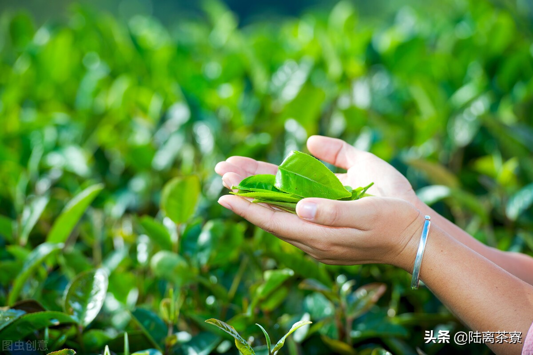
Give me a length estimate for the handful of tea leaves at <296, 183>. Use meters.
0.117
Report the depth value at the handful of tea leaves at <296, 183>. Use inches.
24.6
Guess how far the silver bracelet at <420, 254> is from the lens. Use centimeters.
63.5
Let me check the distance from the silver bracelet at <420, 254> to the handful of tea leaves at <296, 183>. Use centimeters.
11.9
